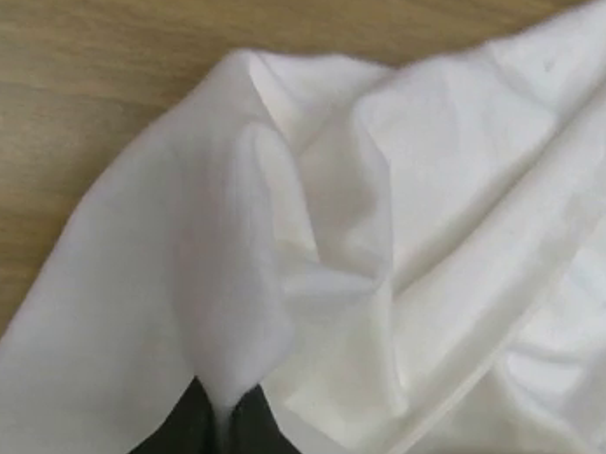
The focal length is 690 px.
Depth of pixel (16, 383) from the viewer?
17.6 centimetres
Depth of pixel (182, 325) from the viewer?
17.9 centimetres
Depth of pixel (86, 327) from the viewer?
18.1 centimetres
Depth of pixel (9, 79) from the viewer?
17.5 centimetres
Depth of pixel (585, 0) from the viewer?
22.8 centimetres
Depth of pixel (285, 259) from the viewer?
18.5 centimetres
